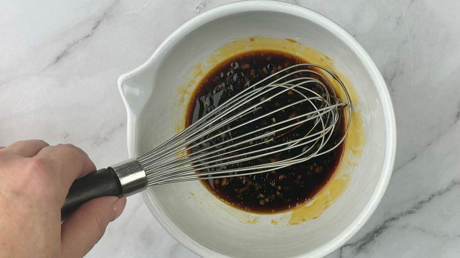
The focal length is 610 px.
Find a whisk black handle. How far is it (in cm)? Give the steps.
Position in the image: (105, 185)
Edge pixels: (61, 208), (143, 169)
Size in the image = √((143 - 61)² + (208 - 169)²) = 91 px
Physical size ≈ 6.0 cm
Depth = focal length · physical size / size in the image = 610 · 6.0 / 91 = 40.2 cm
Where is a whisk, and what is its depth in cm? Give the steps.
Position in the image: (236, 136)
Edge pixels: (61, 209), (347, 94)
Size in the image = √((347 - 61)² + (209 - 94)²) = 308 px
Physical size ≈ 24.2 cm
Depth = focal length · physical size / size in the image = 610 · 24.2 / 308 = 47.9 cm
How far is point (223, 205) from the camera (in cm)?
49.6
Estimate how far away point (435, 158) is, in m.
0.500
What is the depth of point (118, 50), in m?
0.513
